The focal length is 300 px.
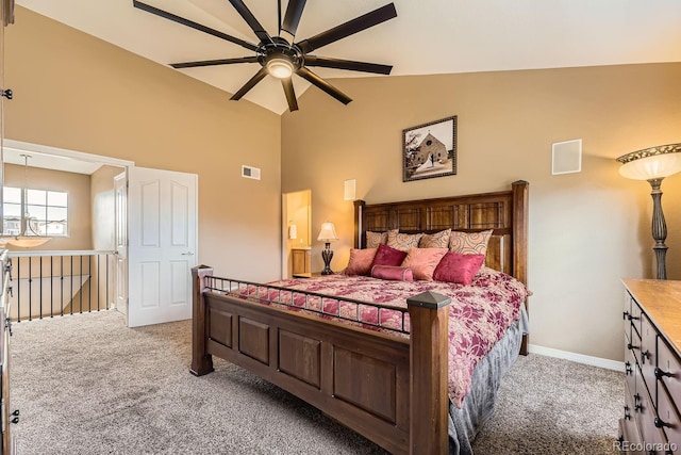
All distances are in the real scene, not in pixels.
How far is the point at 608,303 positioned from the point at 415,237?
187 centimetres

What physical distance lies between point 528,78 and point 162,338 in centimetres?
504

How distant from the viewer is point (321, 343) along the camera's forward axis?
171 cm

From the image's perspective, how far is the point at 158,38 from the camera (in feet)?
12.8

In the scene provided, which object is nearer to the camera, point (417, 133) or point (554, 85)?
point (554, 85)

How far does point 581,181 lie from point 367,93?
9.76ft

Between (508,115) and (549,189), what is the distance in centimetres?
92

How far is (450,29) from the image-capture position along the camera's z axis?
287 centimetres

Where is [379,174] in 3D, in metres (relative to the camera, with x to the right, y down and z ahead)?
(0.57, -0.78, 4.39)

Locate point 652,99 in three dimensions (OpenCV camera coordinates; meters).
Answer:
(2.73, -1.11, 2.62)

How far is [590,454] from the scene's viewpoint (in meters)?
1.64

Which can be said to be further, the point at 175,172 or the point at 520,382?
the point at 175,172

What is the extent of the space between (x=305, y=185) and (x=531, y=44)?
3.66m

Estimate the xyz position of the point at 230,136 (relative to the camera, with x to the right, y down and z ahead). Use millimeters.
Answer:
(-1873, -1538, 5102)

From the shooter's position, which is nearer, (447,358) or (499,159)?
(447,358)

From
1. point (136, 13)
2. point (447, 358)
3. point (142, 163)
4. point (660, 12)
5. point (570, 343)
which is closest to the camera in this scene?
point (447, 358)

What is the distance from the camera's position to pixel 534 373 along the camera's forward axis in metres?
2.64

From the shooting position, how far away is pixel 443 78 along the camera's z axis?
3711mm

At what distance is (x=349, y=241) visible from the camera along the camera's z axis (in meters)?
4.67

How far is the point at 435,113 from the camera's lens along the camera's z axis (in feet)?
12.5

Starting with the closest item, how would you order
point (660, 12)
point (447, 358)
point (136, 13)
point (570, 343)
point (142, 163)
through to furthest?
1. point (447, 358)
2. point (660, 12)
3. point (570, 343)
4. point (136, 13)
5. point (142, 163)

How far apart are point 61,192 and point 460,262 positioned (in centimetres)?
836

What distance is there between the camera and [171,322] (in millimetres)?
4332
